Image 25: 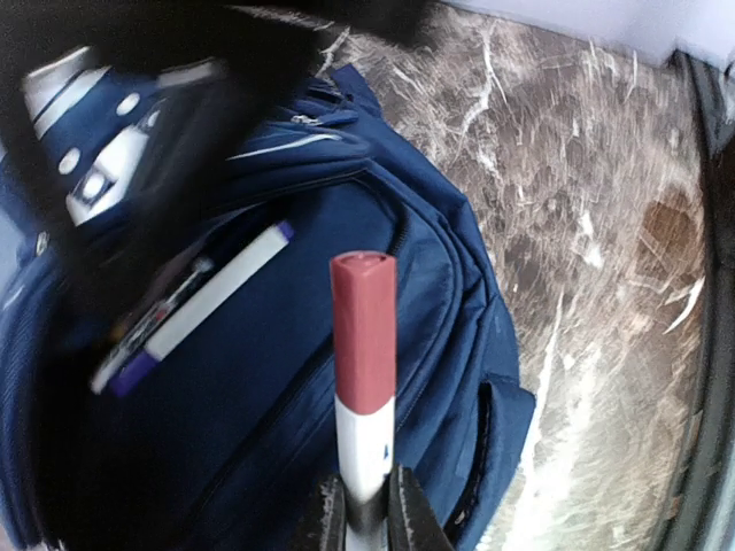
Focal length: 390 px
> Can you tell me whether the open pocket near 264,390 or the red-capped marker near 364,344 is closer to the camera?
the red-capped marker
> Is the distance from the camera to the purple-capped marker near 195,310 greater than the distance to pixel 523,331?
nope
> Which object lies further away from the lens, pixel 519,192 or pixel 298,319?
pixel 519,192
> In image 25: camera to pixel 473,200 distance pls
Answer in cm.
28 centimetres
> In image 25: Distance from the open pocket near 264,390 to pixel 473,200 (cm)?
20 centimetres
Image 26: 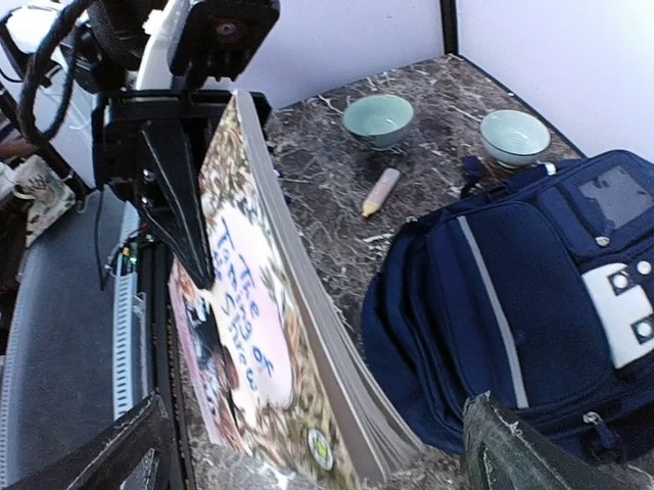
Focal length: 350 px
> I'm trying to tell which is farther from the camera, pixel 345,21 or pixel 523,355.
pixel 345,21
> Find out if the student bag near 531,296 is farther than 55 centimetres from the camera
nope
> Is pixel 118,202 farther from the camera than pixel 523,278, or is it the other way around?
pixel 118,202
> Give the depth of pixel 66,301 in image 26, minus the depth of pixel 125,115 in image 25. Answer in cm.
34 centimetres
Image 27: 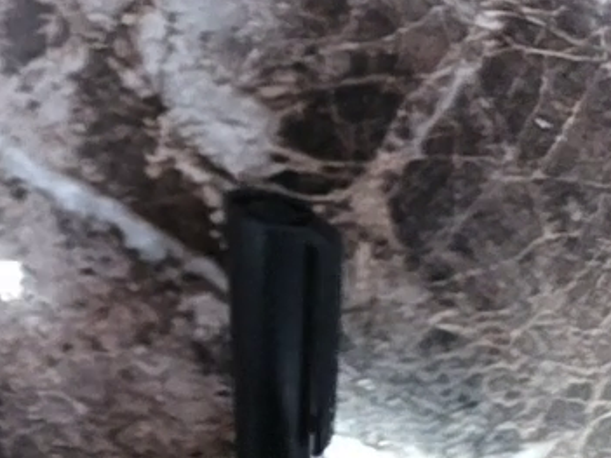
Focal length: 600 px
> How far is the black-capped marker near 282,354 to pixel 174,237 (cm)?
2 centimetres
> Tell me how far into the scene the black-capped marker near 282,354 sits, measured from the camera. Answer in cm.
7 centimetres
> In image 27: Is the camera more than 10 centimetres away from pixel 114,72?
nope
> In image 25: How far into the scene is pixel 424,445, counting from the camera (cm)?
14 centimetres
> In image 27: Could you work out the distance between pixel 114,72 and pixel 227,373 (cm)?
5 centimetres
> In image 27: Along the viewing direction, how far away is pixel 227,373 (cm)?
9 centimetres
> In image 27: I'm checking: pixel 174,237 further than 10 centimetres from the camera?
nope
